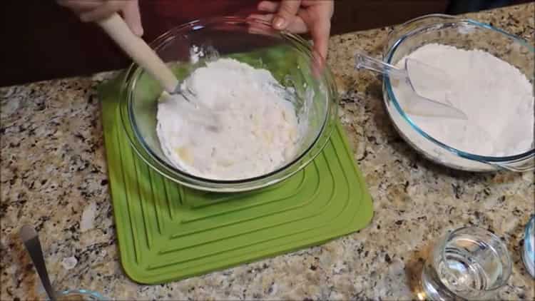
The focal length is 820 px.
The glass bowl with flour at pixel (231,107) is roughly 0.247 metres across.
The ridged silicone mat at pixel (225,219) is roughly 0.285 metres across.
The glass mixing bowl at pixel (248,51) is roughly 0.251 metres across.
The plastic flour scoop at pixel (418,98) is roughly 0.059 metres across.
